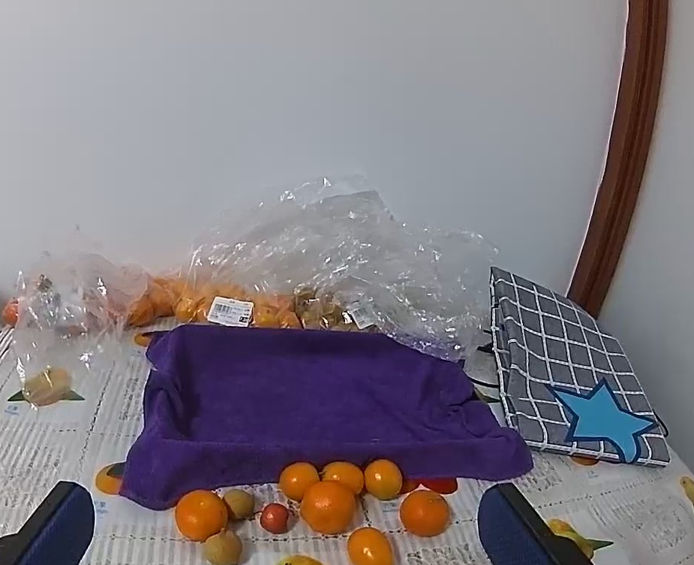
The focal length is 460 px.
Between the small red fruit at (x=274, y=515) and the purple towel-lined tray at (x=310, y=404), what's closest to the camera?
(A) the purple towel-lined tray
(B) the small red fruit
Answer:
(B)
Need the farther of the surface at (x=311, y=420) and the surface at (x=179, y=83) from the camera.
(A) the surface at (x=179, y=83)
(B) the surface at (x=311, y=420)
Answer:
(A)
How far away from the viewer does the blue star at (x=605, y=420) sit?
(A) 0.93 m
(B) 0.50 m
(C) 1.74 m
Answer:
(B)
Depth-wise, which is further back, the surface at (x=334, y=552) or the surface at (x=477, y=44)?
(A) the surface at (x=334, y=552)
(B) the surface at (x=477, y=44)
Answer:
(B)
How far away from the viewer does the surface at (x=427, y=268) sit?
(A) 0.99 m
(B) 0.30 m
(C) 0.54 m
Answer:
(C)
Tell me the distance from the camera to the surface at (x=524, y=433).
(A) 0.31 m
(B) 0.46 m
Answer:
(B)
